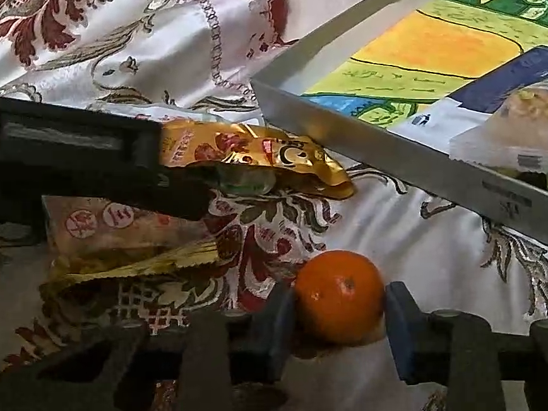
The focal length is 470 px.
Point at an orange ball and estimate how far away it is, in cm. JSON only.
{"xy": [339, 288], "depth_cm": 13.5}
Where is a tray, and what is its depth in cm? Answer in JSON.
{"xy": [279, 80], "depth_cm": 31.6}
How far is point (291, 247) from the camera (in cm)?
20.8
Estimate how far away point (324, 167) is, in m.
0.241
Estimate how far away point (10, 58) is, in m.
0.321
